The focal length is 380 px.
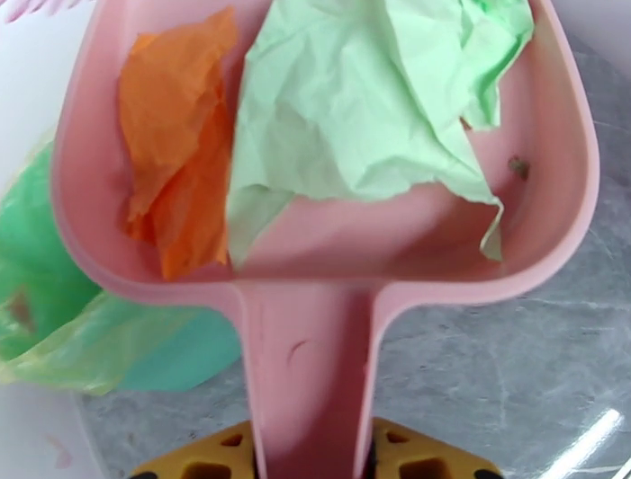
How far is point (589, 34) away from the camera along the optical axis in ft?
1.727

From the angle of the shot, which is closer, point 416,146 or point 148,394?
point 416,146

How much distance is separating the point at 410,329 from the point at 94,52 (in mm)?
390

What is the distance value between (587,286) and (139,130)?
47.3cm

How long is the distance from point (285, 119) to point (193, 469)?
0.297 ft

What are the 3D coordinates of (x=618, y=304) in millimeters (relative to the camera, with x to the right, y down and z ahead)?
(377, 78, 343)

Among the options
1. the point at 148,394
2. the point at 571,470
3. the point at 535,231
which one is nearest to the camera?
the point at 535,231

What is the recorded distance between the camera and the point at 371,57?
0.314ft

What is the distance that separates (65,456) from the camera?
39.7cm

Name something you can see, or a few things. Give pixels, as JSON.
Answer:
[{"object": "crumpled green bag", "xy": [31, 325]}]

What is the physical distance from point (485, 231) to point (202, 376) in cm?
38.0

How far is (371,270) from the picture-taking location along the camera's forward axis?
102 mm

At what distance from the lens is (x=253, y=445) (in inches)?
3.00

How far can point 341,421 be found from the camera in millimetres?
68

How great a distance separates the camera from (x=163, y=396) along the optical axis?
0.431 m

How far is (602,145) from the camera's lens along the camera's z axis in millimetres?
428

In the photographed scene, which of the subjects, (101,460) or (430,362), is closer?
(430,362)

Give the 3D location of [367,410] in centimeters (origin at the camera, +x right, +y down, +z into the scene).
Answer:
(1.0, 3.2, 6.6)
